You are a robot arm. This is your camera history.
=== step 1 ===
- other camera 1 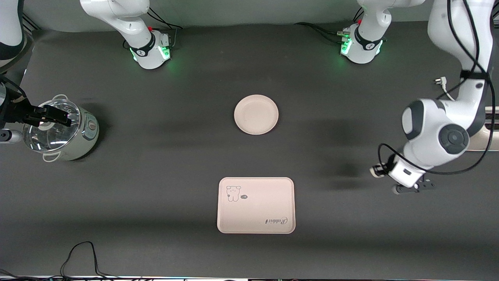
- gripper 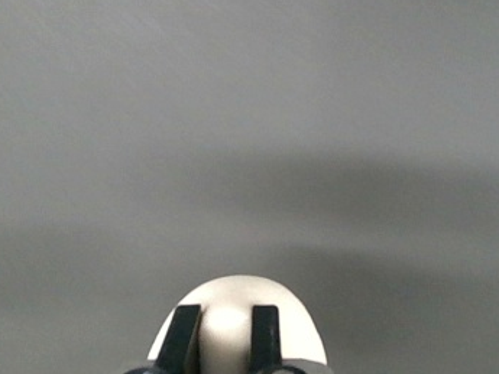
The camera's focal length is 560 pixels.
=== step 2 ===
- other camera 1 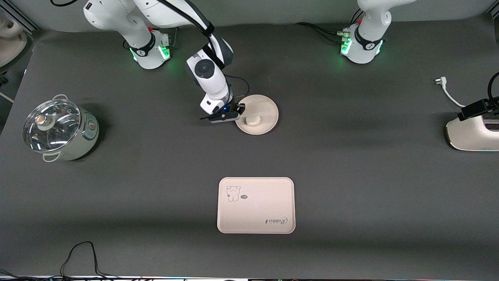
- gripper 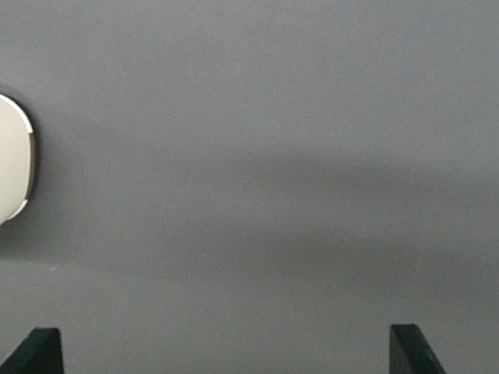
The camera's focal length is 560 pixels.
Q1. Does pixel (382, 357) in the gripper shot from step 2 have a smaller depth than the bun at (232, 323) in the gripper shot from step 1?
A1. no

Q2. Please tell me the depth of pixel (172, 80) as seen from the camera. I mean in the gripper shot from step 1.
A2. about 28.4 centimeters

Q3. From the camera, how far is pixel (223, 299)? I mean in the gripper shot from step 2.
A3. about 60.6 centimeters

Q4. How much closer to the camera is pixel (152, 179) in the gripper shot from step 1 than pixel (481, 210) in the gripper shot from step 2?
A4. 26.8 centimeters

